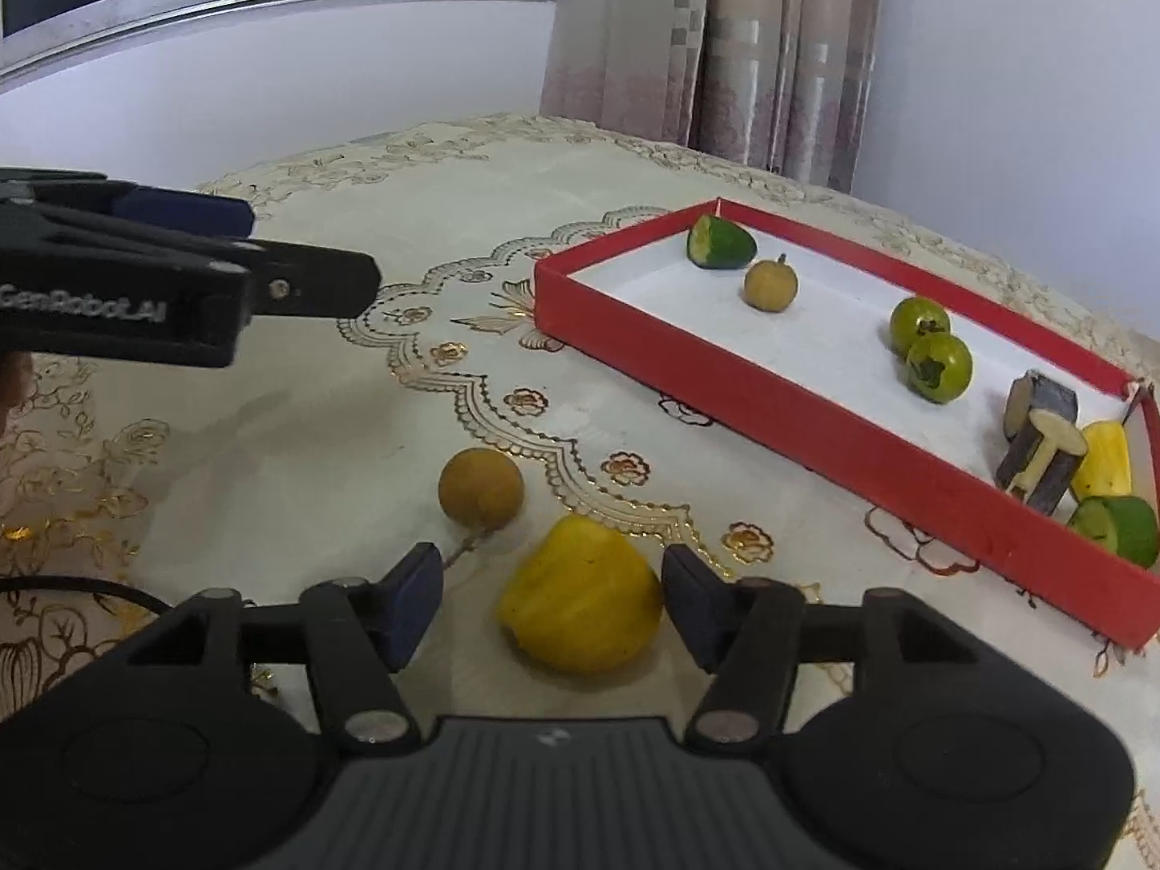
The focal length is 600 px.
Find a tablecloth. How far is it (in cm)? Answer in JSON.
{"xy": [378, 415], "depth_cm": 23.6}
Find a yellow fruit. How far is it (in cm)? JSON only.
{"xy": [583, 597], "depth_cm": 12.6}
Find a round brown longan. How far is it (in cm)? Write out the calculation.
Location: (480, 487)
Opposite edges: (438, 490), (524, 490)
Span in the image = 524 − 438 = 86 px
Real span ≈ 2.8 cm
Depth = focal length × real span ÷ span in the image = 600 × 2.8 ÷ 86 = 19.5 cm
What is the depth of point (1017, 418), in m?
0.220
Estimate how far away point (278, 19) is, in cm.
77.1
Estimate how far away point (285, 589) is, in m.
0.164
